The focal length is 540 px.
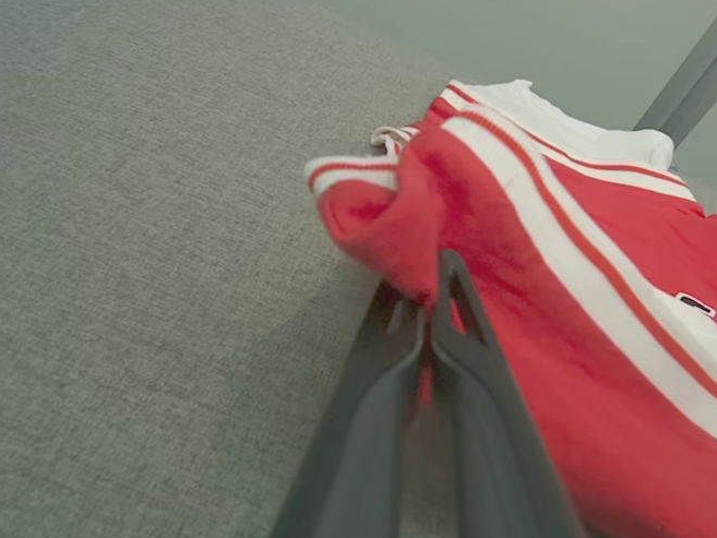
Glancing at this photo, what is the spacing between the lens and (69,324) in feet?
0.485

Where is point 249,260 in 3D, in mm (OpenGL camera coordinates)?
(-35, 3, -177)

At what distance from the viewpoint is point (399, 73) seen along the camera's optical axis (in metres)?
0.295

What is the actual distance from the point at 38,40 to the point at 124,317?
143mm

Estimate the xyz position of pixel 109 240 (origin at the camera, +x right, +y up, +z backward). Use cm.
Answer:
(-7.5, 0.9, -16.8)

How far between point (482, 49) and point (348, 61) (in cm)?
40.9

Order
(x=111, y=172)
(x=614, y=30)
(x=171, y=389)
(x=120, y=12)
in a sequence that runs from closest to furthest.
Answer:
(x=171, y=389)
(x=111, y=172)
(x=120, y=12)
(x=614, y=30)

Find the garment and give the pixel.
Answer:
(692,387)

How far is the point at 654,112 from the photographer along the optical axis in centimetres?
63.5

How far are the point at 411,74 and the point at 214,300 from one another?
19.6cm

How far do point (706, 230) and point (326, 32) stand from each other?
9.34 inches

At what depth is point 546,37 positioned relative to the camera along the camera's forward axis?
1.977 feet

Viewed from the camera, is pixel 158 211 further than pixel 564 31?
No

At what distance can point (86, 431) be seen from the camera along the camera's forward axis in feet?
0.437

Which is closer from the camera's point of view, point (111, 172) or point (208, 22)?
point (111, 172)

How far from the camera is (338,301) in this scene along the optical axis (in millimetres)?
176

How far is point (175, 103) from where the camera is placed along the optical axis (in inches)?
8.62

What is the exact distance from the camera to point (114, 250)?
166 millimetres
